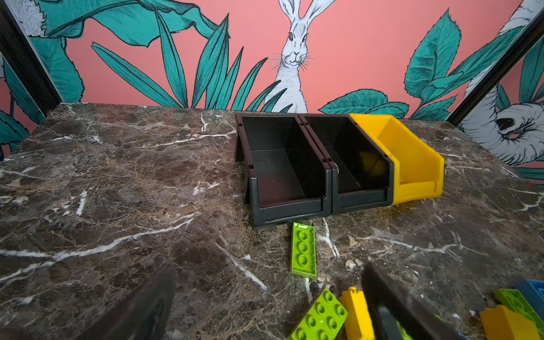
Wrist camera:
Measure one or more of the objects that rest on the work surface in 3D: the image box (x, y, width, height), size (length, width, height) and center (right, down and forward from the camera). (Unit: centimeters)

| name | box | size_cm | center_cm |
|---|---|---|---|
| black plastic bin | [235, 113, 97, 116] | [17.6, 12.4, 7.9] | [0.7, -0.4, 31.7] |

